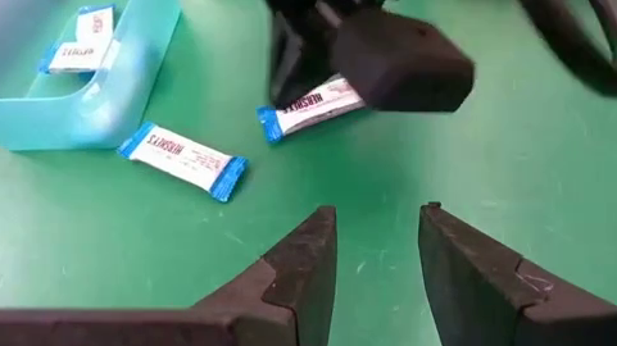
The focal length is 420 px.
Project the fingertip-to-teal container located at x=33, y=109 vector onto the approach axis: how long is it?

About 15.8 cm.

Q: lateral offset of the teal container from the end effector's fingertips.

Left: 20.7 cm.

